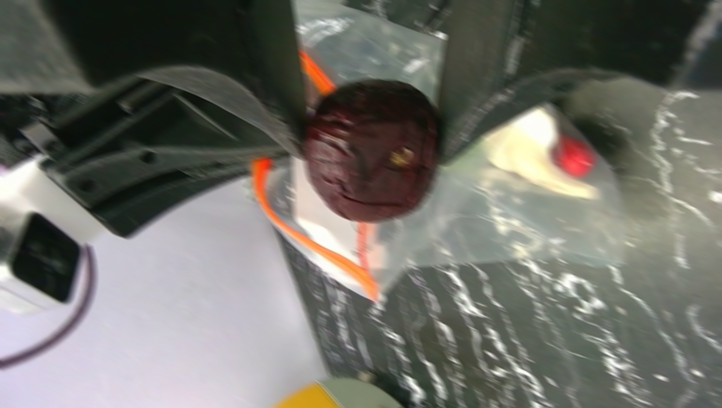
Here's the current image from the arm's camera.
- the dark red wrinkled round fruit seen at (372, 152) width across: 46 mm
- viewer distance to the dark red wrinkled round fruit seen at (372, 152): 120 mm
